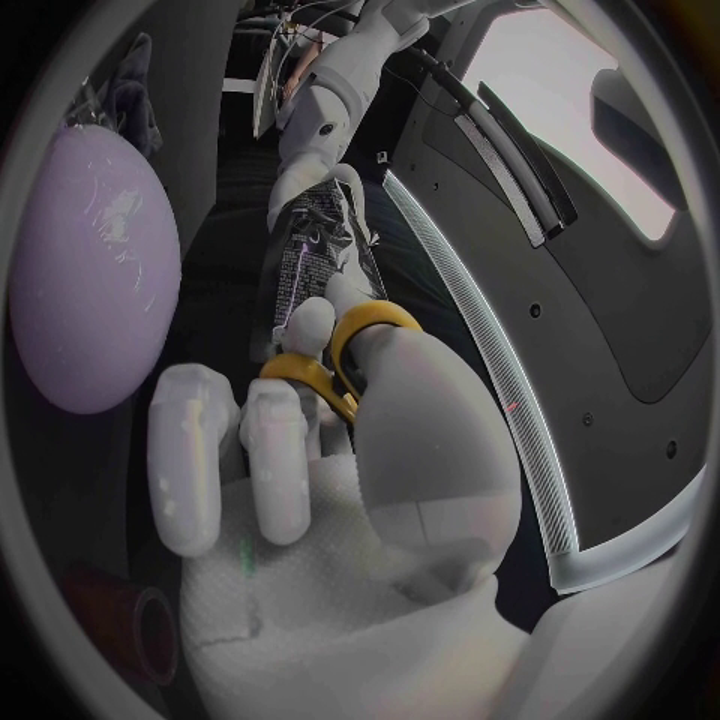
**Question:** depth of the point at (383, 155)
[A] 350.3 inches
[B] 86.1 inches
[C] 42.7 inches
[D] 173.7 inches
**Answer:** [B] 86.1 inches

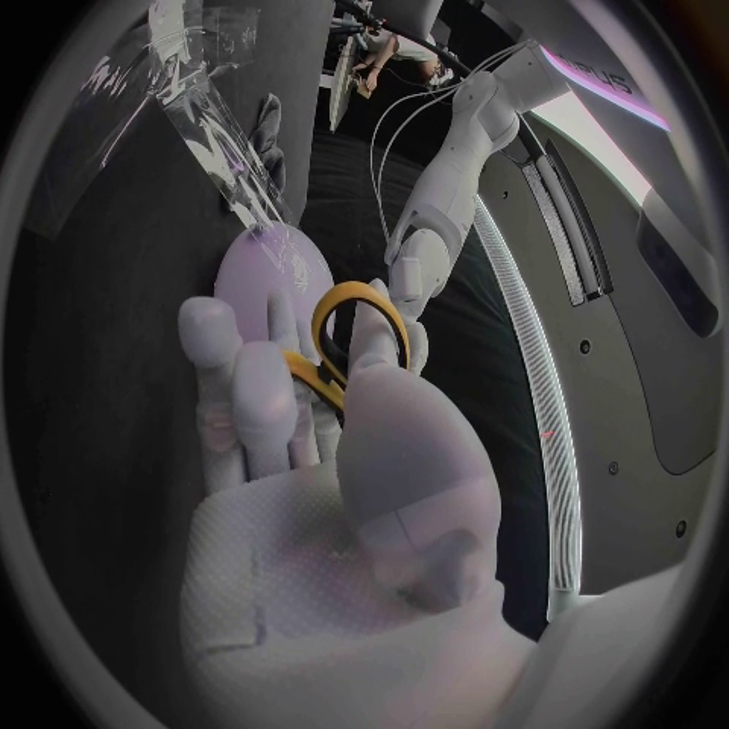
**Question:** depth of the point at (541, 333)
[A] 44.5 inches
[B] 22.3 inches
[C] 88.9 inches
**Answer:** [A] 44.5 inches

